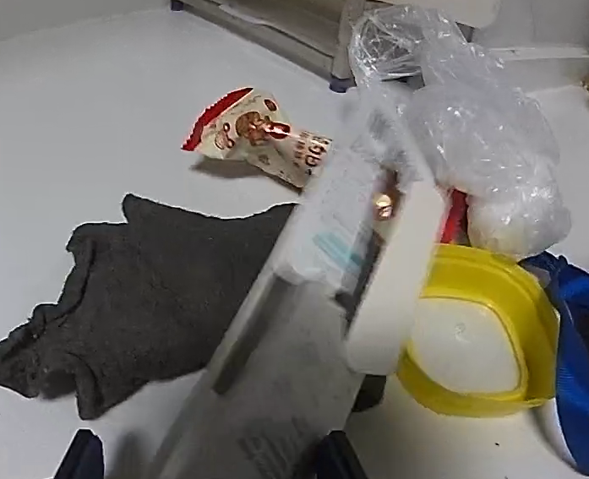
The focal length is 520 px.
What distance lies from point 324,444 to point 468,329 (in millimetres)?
107

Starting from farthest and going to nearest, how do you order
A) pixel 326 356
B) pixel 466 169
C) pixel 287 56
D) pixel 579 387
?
pixel 287 56 → pixel 466 169 → pixel 579 387 → pixel 326 356

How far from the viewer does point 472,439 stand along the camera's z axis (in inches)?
6.15

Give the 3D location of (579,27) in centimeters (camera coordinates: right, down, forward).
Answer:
(31.9, -24.0, 47.4)

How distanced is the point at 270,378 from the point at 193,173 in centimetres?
15.2

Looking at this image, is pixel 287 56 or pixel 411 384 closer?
pixel 411 384

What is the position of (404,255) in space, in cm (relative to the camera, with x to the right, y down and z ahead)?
(3.2, 0.4, 14.7)

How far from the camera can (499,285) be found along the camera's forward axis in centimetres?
19.9

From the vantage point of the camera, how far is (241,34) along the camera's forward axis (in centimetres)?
40.2

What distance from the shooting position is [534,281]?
192mm

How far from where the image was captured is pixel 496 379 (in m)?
0.18

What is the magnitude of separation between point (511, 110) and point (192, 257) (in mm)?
145

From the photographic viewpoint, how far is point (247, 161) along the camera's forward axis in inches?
9.85

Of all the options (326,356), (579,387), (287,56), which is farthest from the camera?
(287,56)

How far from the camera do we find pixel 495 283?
200 mm

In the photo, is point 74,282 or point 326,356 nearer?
point 326,356

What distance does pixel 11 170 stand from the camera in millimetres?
223

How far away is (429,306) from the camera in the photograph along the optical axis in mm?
200

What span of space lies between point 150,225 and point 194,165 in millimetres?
75

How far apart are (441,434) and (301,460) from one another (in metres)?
0.07

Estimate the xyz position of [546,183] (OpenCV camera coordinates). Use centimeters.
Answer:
(11.3, -2.8, 21.1)

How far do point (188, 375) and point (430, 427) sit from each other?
0.08 meters

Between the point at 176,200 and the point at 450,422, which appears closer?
the point at 450,422
